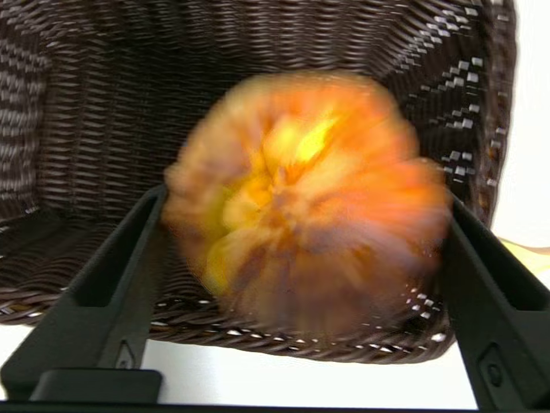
1. What depth would a depth sensor at the camera report for pixel (526,390)? A rough figure will do. Don't use digits.
Seven centimetres
2. How far is pixel (219,336) from me, looking through this camera? A rough figure will do. Don't use digits.
Eighteen centimetres
3. How far does pixel (309,383) lie from the point of view of this shot? A rough figure will do. Don't use digits.
Twenty-eight centimetres
4. Which one is less deep in the scene, pixel (422,310) or pixel (523,114)?
Pixel (422,310)
5. What's the distance to pixel (515,334) from the camera position? A rough figure will do. Don't use digits.
Eight centimetres
